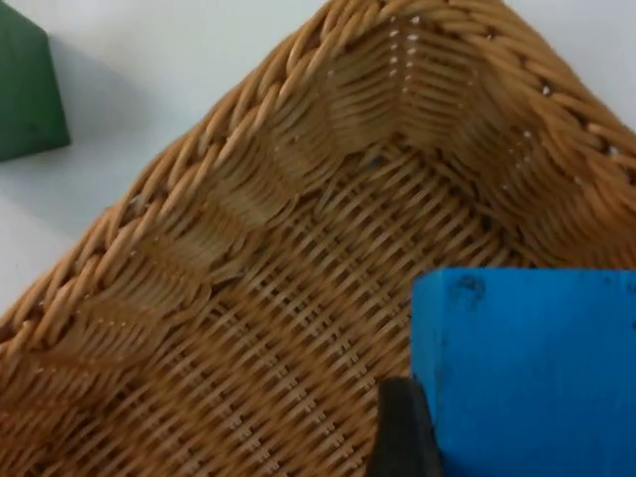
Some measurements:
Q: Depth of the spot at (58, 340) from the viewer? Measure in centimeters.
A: 19.0 cm or so.
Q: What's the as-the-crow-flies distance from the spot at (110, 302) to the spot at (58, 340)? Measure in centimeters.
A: Roughly 1.9 cm.
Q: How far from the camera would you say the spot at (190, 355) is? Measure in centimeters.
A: Estimated at 23.1 cm.
